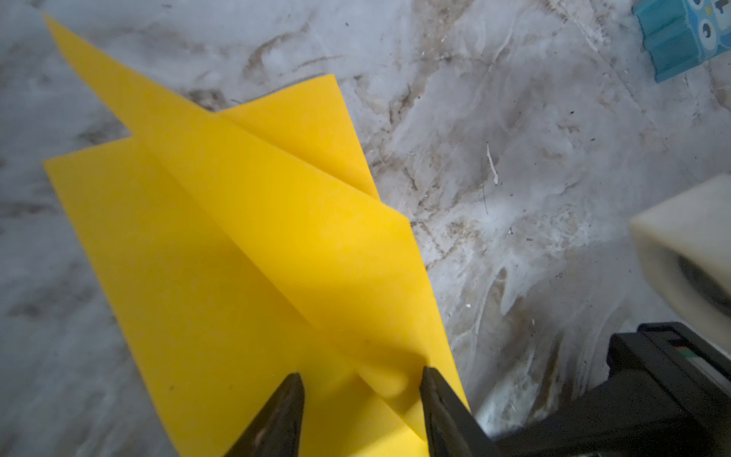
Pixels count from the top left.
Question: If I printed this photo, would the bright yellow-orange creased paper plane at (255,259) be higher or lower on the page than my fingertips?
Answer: higher

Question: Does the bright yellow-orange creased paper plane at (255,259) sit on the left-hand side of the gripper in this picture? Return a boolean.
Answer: true

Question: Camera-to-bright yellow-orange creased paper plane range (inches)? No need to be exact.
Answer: approx. 4 inches

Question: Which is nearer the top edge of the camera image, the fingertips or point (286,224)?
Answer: point (286,224)

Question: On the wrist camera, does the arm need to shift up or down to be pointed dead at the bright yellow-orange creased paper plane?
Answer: up

